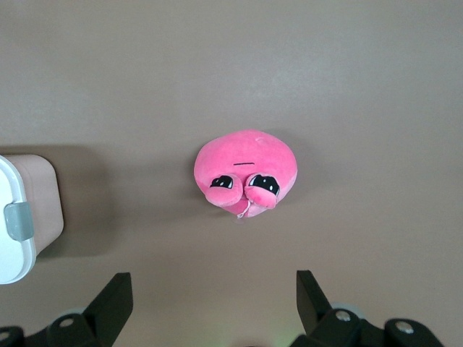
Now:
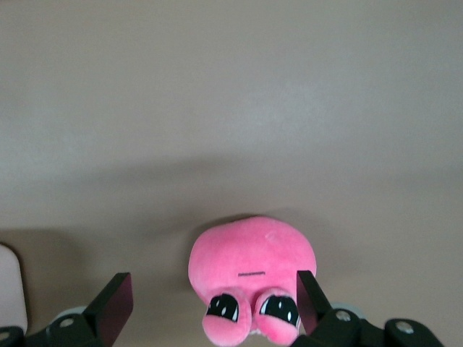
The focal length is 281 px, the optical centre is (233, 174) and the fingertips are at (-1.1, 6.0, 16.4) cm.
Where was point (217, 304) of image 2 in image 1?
[217, 181]
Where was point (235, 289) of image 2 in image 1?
[231, 173]
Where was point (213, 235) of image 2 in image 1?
[215, 140]
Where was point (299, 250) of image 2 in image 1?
[283, 153]
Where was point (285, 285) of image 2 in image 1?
[269, 172]
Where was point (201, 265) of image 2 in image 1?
[204, 162]
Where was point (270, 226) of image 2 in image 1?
[260, 134]
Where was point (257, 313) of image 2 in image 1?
[246, 186]
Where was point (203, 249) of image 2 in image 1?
[206, 151]
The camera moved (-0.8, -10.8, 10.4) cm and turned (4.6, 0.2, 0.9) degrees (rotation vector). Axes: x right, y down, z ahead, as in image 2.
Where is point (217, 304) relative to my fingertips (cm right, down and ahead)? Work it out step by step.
Same point in image 1: (217, 181)
Lens distortion: small
Corrected for the turn = (217, 181) rotated by (-4.6, -0.2, -0.9) degrees = (216, 204)
Disparity in y = 204 − 304 = -100 px
Pixels from centre = 204 − 174 = 30 px
Depth = (focal length × move down − pixels from centre × move ahead) ÷ disparity = (281 × (-10.8) − 30 × 10.4) ÷ (-100) = (-3034.8 − 312) ÷ (-100) = -3346.8 ÷ (-100) = 33.5 cm
Right of the camera = (x − centre x) × depth ÷ focal length = (217 − 233) × 33.5 ÷ 281 = -1.9 cm
Down from the camera = (y − centre y) × depth ÷ focal length = (304 − 174) × 33.5 ÷ 281 = 15.5 cm
Offset = (right, down, depth) − fingertips = (-1.9, 15.5, 33.5) − (-1.1, 6.0, 16.4) = (-0.8, 9.5, 17.1) cm
Would the fingertips close on that exact spot? no
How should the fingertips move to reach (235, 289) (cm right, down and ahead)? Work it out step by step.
Same point in image 1: (231, 173)
Lens distortion: small
Corrected for the turn = (231, 173) rotated by (-4.6, -0.2, -0.9) degrees = (230, 196)
Disparity in y = 196 − 289 = -93 px
Pixels from centre = 196 − 174 = 22 px
Depth = (focal length × move down − pixels from centre × move ahead) ÷ disparity = (281 × (-10.8) − 22 × 10.4) ÷ (-93) = (-3034.8 − 228.8) ÷ (-93) = -3263.6 ÷ (-93) = 35.1 cm
Right of the camera = (x − centre x) × depth ÷ focal length = (235 − 233) × 35.1 ÷ 281 = 0.2 cm
Down from the camera = (y − centre y) × depth ÷ focal length = (289 − 174) × 35.1 ÷ 281 = 14.4 cm
Offset = (right, down, depth) − fingertips = (0.2, 14.4, 35.1) − (-1.1, 6.0, 16.4) = (1.3, 8.4, 18.7) cm
Would the fingertips close on that exact spot? no
